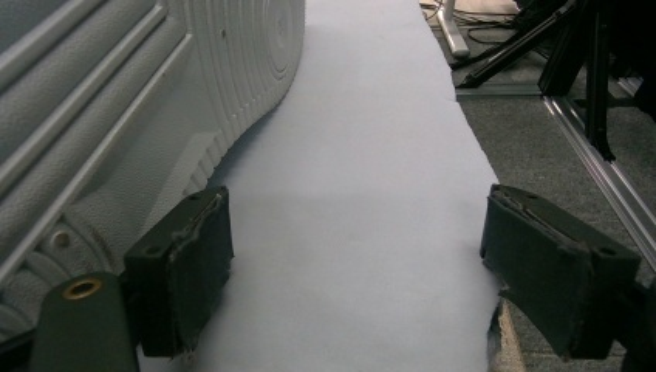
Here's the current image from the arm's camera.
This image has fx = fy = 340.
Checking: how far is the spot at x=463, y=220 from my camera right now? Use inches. The depth is 4.5 in.
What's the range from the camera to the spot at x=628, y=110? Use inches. 44.2 in.
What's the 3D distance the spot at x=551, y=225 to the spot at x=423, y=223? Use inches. The distance is about 1.9 in.
